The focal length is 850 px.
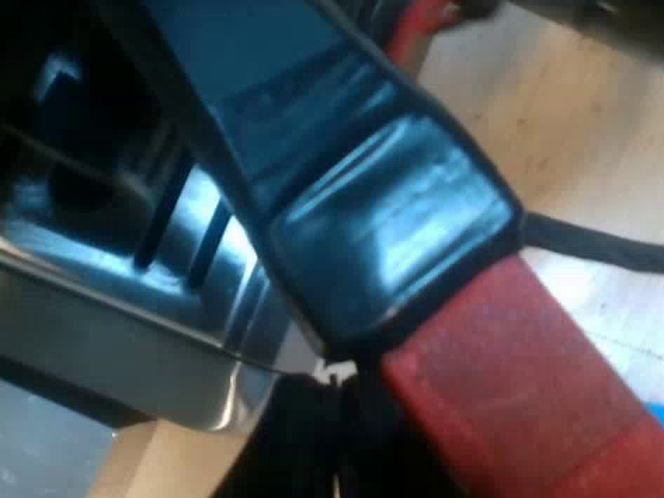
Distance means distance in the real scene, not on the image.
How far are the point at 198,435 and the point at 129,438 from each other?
35 millimetres

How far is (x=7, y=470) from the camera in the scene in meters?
0.227

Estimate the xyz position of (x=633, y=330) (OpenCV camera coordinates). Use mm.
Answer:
(98, 26, 281)

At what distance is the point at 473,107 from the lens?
293 millimetres

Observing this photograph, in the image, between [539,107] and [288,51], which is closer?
[288,51]

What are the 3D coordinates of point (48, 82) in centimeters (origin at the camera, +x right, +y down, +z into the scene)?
(-7.9, -4.7, 23.7)

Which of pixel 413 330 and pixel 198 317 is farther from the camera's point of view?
pixel 198 317

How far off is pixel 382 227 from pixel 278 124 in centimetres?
1.8

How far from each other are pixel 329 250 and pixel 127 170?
0.144 m

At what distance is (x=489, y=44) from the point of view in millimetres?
297

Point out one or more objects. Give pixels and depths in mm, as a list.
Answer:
- machine [54, 289]: 228 mm
- handle [403, 205]: 102 mm

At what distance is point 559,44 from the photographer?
0.296 metres

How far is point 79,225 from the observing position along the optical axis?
9.08 inches

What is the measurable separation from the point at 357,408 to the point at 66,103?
16.5cm

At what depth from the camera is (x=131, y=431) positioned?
24.3 cm

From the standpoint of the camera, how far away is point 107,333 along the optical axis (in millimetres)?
227

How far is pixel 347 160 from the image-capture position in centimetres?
10.3

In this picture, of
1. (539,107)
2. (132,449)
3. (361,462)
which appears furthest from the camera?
(539,107)
